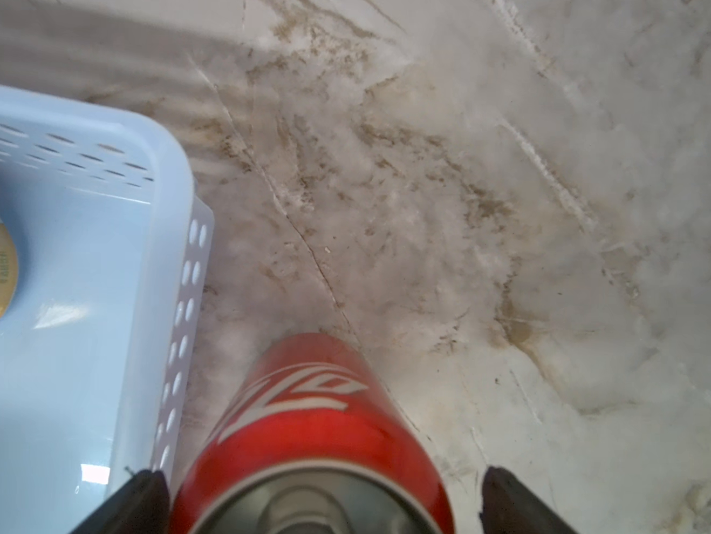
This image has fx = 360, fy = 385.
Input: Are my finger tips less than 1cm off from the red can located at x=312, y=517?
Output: No.
